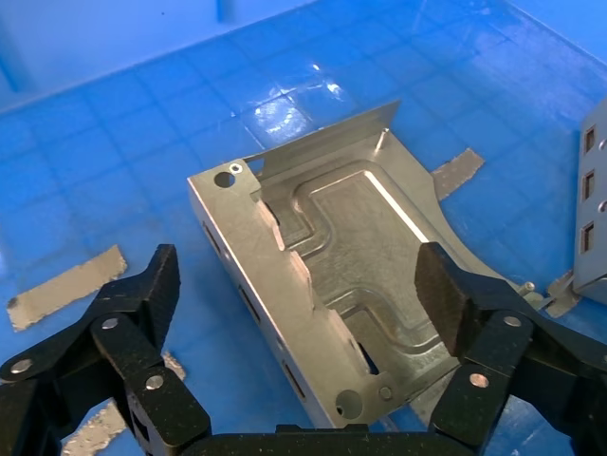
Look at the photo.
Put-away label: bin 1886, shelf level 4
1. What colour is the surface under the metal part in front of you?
The surface is blue.
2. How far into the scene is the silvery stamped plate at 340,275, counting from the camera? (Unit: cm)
Measured from the camera, the silvery stamped plate at 340,275 is 23.7 cm away.
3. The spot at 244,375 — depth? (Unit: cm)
Seen from the camera, the spot at 244,375 lies at a depth of 21.5 cm.
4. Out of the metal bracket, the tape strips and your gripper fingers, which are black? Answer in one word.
Fingers
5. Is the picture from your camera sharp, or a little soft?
A little soft
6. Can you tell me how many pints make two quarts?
Four pints
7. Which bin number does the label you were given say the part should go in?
The label says it should go in bin 1886.
